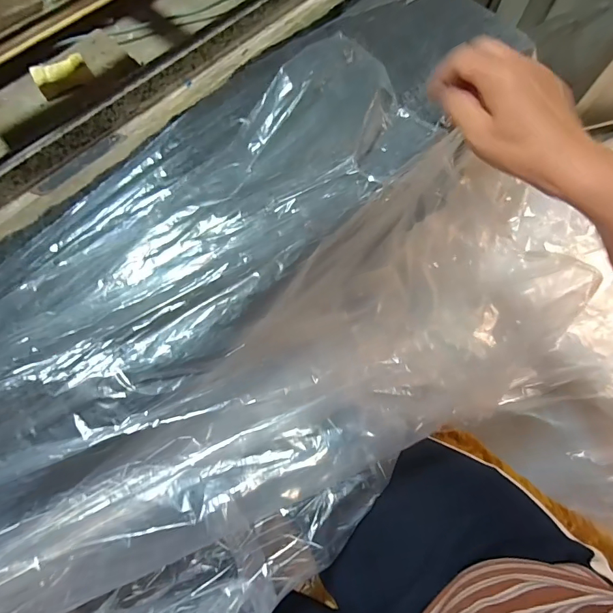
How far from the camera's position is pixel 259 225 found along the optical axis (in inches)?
13.96

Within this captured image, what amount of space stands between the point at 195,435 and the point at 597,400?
662mm

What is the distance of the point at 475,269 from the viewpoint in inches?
28.05

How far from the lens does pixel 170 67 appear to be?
39.3 centimetres

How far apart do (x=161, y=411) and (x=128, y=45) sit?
387mm

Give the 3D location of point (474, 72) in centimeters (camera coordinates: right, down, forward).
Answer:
(13.1, -18.3, 31.1)

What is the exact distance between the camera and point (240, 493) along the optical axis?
1.279 ft

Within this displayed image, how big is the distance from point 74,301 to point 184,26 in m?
0.329

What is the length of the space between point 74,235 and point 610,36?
1.268 metres

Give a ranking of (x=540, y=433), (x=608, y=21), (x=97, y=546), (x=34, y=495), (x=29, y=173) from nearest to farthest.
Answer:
1. (x=34, y=495)
2. (x=97, y=546)
3. (x=29, y=173)
4. (x=540, y=433)
5. (x=608, y=21)

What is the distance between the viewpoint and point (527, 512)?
414mm

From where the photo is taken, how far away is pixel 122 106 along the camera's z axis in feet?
1.263

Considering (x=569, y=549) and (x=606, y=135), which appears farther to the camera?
(x=606, y=135)

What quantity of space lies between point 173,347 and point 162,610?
9.63 inches

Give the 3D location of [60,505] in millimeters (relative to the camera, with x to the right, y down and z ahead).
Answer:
(-187, 151, 303)

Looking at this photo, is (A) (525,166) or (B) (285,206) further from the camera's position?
(B) (285,206)

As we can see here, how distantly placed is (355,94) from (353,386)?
301 millimetres

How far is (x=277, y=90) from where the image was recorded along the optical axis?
0.364m

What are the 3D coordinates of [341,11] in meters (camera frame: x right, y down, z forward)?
(0.039, -0.328, 0.444)

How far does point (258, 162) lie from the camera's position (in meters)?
0.366

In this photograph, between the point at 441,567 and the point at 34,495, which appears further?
the point at 441,567

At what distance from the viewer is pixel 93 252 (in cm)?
34.7

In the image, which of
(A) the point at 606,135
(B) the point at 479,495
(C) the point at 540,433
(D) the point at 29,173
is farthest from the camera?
(A) the point at 606,135
